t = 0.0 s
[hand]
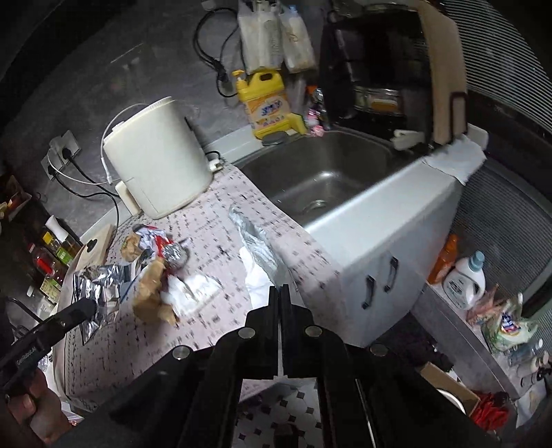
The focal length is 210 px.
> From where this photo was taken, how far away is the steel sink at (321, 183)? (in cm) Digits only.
63.4
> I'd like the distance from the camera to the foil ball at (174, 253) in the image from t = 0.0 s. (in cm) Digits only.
31.5
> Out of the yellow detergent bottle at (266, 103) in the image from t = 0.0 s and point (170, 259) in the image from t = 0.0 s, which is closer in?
point (170, 259) in the image from t = 0.0 s
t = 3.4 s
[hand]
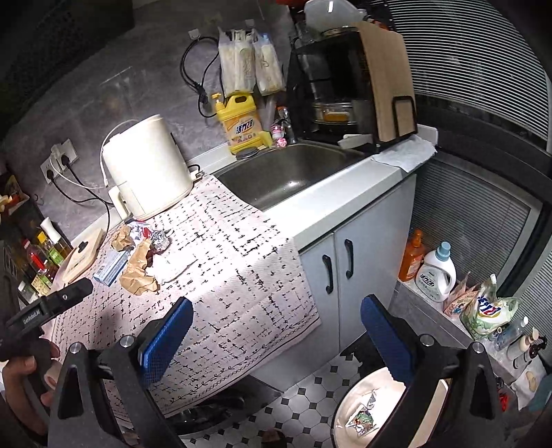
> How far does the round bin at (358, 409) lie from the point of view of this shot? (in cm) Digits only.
31.2
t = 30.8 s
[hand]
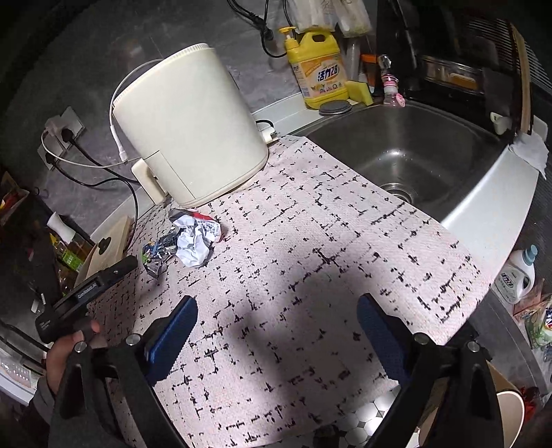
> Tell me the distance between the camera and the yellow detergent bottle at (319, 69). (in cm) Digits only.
39.5
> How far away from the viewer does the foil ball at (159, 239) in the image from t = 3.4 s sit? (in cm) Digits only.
36.6
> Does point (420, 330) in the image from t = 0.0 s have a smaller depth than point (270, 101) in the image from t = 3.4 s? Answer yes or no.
No.
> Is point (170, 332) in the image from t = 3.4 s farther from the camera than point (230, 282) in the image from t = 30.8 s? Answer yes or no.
No.
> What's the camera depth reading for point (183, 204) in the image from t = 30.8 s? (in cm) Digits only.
35.8
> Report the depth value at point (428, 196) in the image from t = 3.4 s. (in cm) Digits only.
59.1
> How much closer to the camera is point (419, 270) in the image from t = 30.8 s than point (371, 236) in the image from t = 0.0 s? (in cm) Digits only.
10.7
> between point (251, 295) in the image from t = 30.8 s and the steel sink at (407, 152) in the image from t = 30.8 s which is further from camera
steel sink at (407, 152) in the image from t = 30.8 s
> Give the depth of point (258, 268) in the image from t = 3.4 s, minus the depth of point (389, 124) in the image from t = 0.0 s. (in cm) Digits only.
-8.9
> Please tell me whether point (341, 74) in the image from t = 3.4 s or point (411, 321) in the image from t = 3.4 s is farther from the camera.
point (411, 321) in the image from t = 3.4 s
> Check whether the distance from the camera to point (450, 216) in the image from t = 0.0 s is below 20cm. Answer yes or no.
No.
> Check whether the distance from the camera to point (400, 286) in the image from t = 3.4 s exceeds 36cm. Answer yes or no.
Yes.
